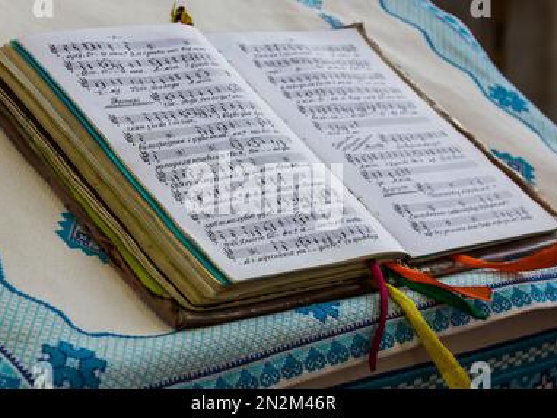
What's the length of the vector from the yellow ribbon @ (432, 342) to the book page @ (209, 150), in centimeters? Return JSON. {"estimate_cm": 18}
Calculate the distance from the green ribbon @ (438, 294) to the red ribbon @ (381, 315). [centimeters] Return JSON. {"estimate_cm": 5}
